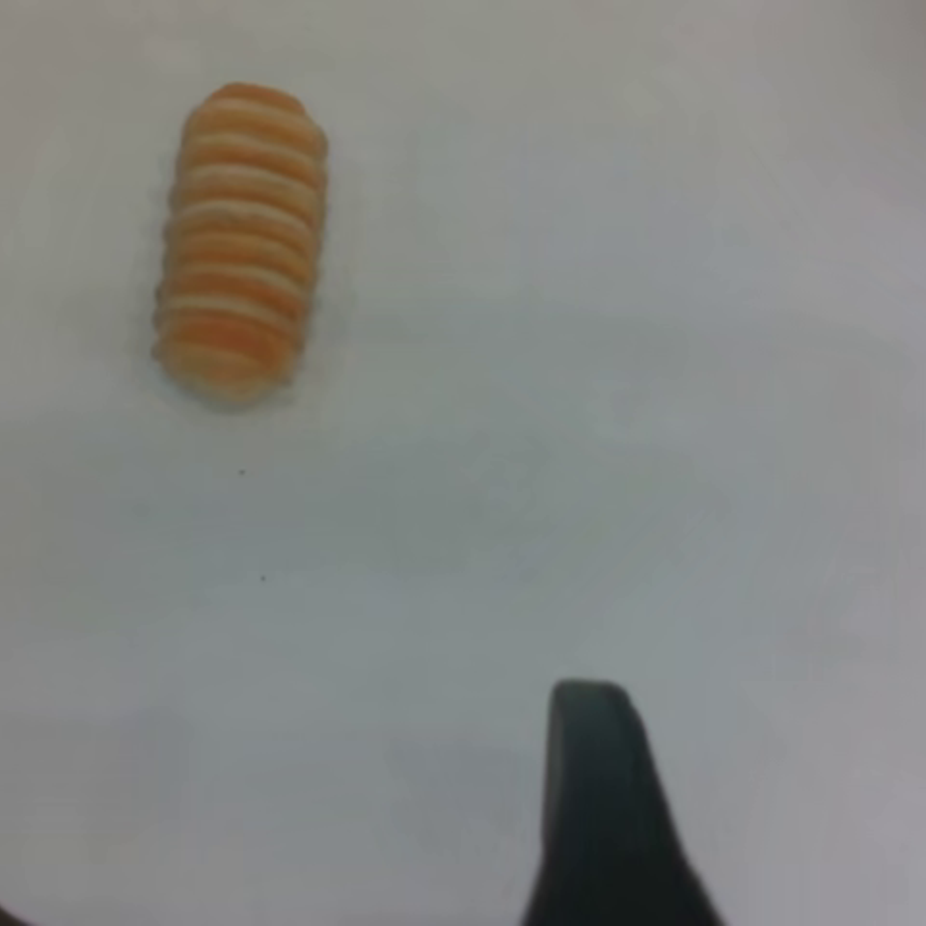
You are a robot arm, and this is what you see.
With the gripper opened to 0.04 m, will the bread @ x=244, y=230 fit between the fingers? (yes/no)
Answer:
no
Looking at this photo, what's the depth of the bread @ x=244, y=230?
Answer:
It's roughly 46.2 cm from the lens.
